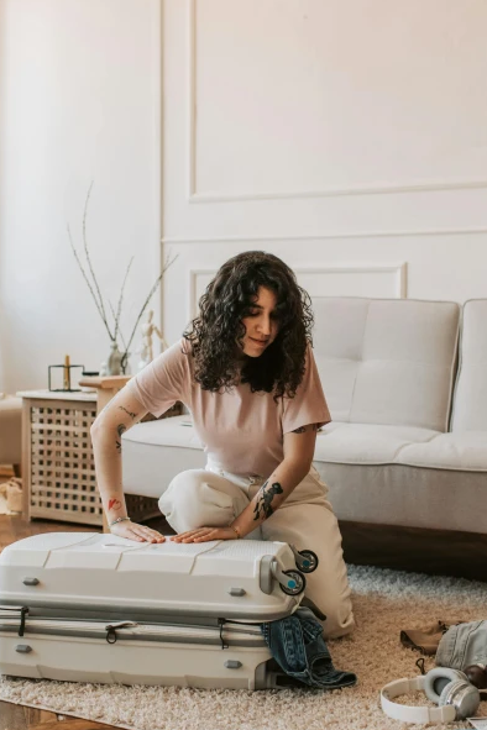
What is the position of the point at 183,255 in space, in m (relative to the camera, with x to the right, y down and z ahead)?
(-0.26, -0.47, 4.02)

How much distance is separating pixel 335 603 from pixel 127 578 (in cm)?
52

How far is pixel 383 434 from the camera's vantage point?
277 cm

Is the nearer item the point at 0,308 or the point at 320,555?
the point at 320,555

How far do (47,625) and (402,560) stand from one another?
113 cm

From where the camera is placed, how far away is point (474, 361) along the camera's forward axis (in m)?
2.99

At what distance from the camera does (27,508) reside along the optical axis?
3469mm

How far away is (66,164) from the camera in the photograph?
432cm

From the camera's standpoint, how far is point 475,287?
11.3ft

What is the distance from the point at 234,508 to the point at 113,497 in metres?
0.28

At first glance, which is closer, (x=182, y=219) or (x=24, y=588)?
(x=24, y=588)

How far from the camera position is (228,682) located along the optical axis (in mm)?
1813

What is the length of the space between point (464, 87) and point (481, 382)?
1.16 meters

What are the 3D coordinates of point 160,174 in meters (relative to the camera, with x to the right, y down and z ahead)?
(-0.36, -0.82, 4.05)

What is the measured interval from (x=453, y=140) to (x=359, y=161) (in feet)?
1.21

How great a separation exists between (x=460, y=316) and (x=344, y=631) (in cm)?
134

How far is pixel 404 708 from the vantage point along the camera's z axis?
66.2 inches

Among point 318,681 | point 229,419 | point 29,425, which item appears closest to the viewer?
point 318,681

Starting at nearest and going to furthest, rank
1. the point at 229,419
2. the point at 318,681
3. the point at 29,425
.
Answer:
the point at 318,681 < the point at 229,419 < the point at 29,425

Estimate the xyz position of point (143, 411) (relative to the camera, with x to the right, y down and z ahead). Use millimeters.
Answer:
(-226, 107, 2135)

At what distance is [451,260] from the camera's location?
3465 millimetres

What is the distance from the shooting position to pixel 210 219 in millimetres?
3949

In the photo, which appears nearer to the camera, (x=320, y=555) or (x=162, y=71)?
(x=320, y=555)
